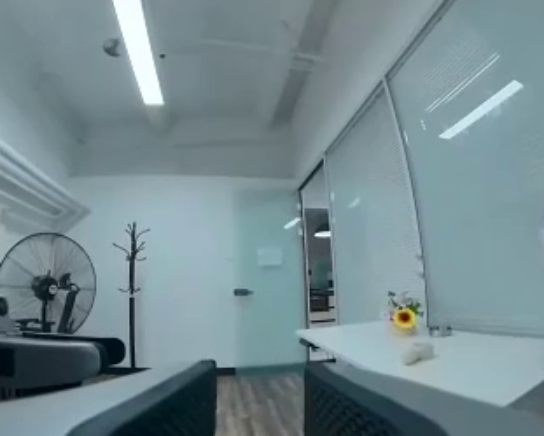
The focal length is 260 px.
Q: Point to the thin coat stand. Not visible? Then just say "missing".
A: x=132, y=291
Q: Where in the image can you see the black pedestal fan? Not visible? Then just say "missing".
A: x=42, y=281
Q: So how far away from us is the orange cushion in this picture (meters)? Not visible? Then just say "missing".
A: missing
